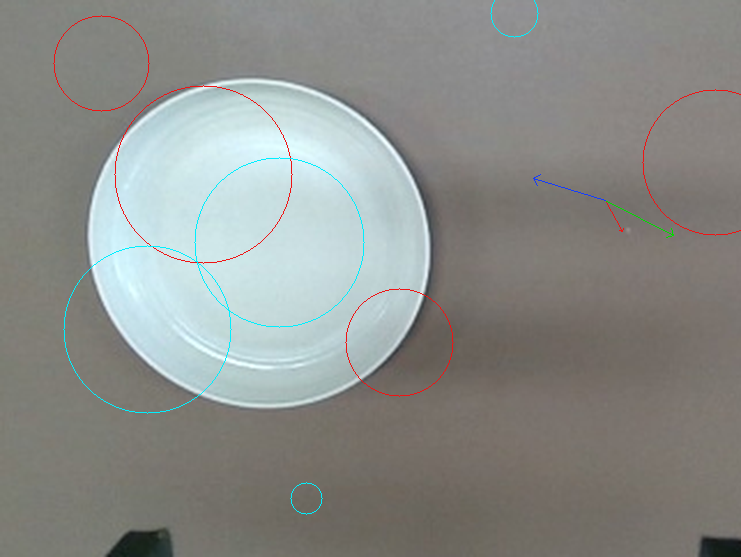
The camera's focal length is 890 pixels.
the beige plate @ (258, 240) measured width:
20.1 centimeters
